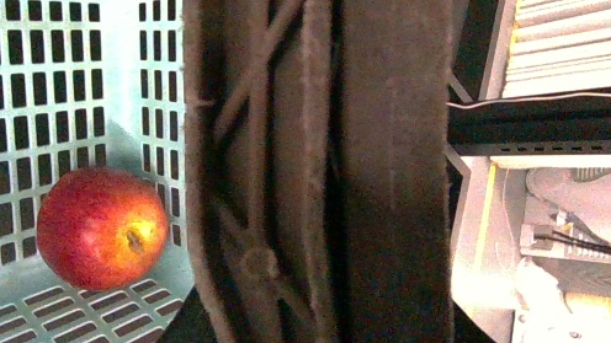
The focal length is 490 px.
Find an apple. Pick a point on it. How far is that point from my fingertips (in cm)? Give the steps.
Where the fingertips would meet: at (300, 214), depth ≈ 10.2 cm
Apple: at (101, 219), depth ≈ 27.9 cm
Ahead = object depth - fingertip depth = 27.9 - 10.2 = 17.7 cm
Right of the fingertips ≈ -9.8 cm
Down from the fingertips ≈ 4.0 cm
Total distance = √(ahead² + right² + down²) = √(17.7² + (-9.8)² + 4.0²) = 20.6 cm
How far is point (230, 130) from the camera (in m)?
0.074
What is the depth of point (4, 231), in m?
0.301
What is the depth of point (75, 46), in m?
0.319
